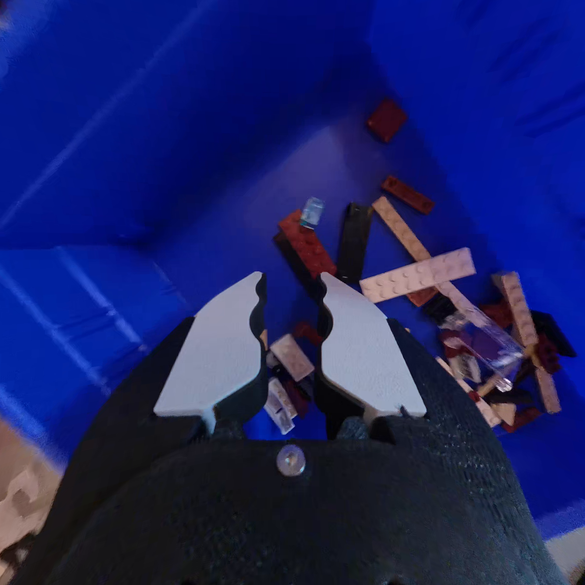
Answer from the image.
1. For this photo, is pixel (134, 198) or pixel (579, 225) closer to the camera? Use a full sentence.
Between pixel (579, 225) and pixel (134, 198), the nearer to the camera turns out to be pixel (579, 225).
2. Length of the straight line joining pixel (505, 561) and pixel (579, 225), in cm? Use a full sentence.
As the crow flies, pixel (505, 561) to pixel (579, 225) is 12.3 centimetres.
3. Tell me which of pixel (465, 165) and pixel (505, 561) is more distant from the lens. Use a full sentence.
Of pixel (465, 165) and pixel (505, 561), the camera is farther from pixel (465, 165).
4. Check whether pixel (565, 126) lies at a greater depth than pixel (340, 227).
no
5. Pixel (514, 178) is how far from the camera, in cm? Use a full sentence.
From the lens, pixel (514, 178) is about 11.0 centimetres away.
6. Using depth, how far is pixel (340, 227) from pixel (465, 165), in cm? Use a full sentence.
The estimated distance from pixel (465, 165) to pixel (340, 227) is 7.0 centimetres.
